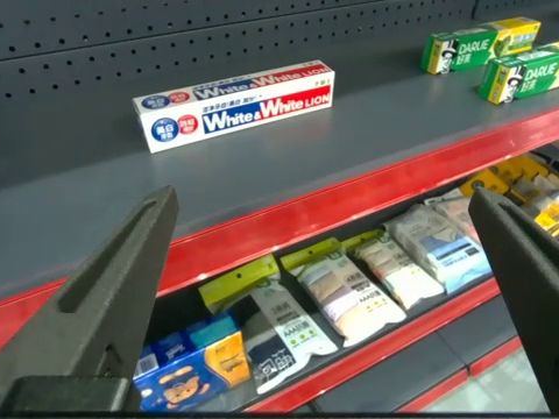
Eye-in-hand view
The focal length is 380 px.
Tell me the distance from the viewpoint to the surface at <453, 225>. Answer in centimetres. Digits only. 82.9
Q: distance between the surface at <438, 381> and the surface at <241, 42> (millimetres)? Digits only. 1004
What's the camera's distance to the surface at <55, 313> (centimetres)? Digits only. 8.1
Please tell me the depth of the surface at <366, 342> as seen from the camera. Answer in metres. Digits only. 0.679
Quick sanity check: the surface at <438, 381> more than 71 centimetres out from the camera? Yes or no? Yes.
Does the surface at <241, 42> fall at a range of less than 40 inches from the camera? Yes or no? Yes.
